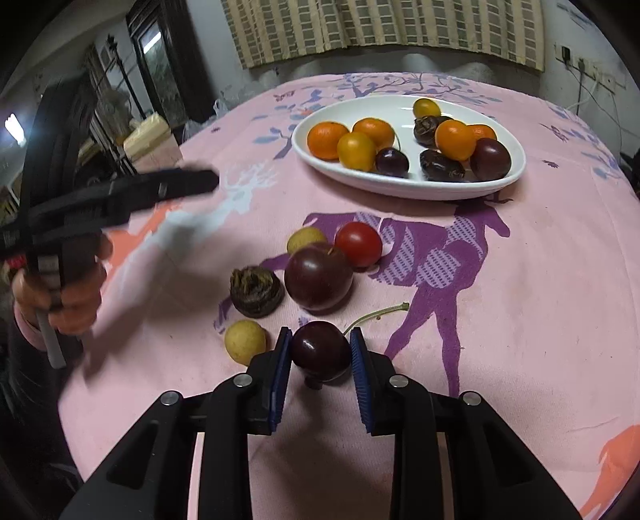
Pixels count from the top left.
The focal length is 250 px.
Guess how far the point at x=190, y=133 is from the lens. ~101.5 centimeters
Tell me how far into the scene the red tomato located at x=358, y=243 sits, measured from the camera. ~14.6 centimeters
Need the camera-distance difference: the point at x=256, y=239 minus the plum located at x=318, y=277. ~7.5 centimeters
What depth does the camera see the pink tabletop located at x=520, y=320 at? ~11.1 centimeters
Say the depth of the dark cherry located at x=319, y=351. ~10.7 centimeters
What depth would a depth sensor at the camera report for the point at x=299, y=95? ~46.3 centimeters
